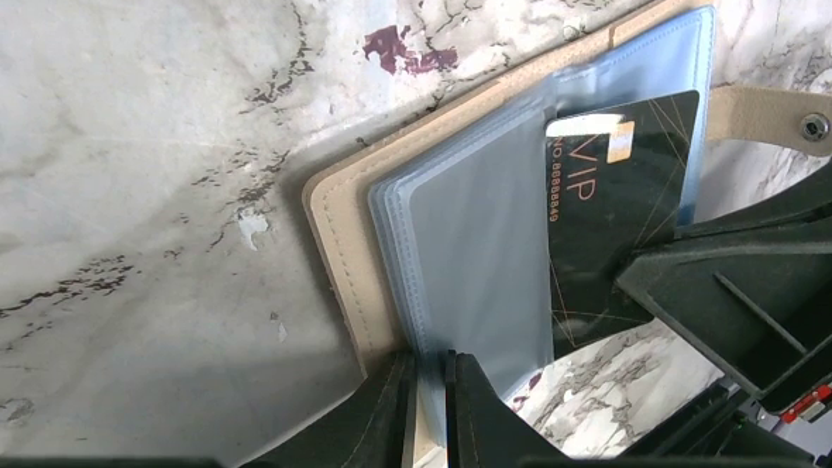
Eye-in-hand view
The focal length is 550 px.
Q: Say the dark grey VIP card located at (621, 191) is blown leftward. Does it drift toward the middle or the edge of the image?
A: the middle
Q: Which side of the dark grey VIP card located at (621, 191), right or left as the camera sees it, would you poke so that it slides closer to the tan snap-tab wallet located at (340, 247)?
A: right
